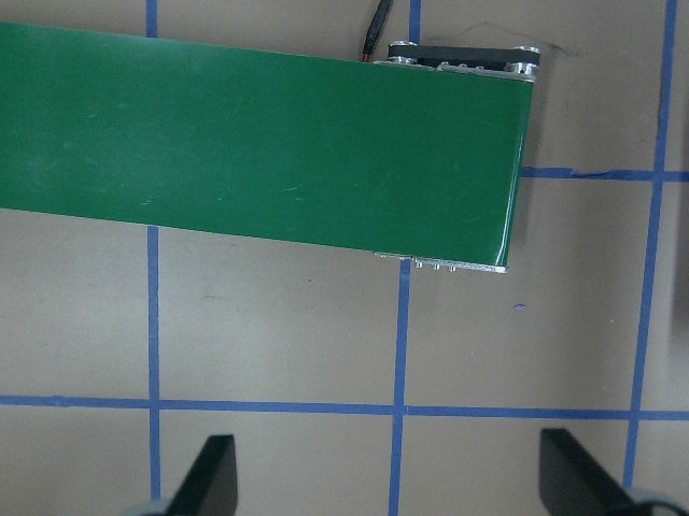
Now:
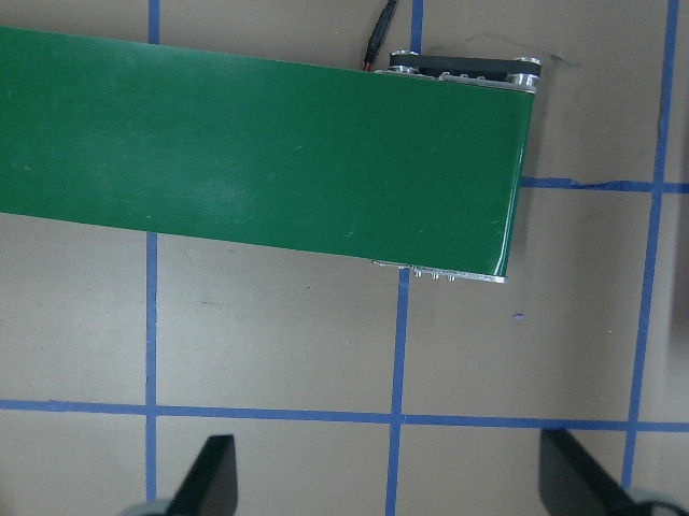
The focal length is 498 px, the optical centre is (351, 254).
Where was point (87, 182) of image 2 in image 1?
[87, 176]
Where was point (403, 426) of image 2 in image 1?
[405, 417]
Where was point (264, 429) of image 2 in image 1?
[267, 422]
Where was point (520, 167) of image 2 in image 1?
[520, 157]
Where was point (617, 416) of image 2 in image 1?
[619, 405]
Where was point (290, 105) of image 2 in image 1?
[288, 97]
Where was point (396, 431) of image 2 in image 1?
[399, 423]
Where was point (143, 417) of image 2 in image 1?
[147, 411]
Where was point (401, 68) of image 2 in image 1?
[399, 58]
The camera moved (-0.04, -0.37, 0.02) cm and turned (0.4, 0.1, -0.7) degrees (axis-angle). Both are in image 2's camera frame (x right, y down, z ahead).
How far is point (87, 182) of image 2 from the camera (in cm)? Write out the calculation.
Match in image 1: (87, 176)
Lens distortion: small
Without the rotation = (87, 176) rotated by (-0.4, -0.1, 0.7) degrees = (87, 176)
Shift in y = 176 - 182 = -6 px, too small to triangulate
Depth ≈ 40.5 cm
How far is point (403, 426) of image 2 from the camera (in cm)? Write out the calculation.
Match in image 1: (405, 417)
Lens distortion: small
Without the rotation = (405, 417) rotated by (-0.4, -0.1, 0.7) degrees = (402, 421)
Shift in y = 421 - 426 = -5 px, too small to triangulate
Depth ≈ 49.9 cm
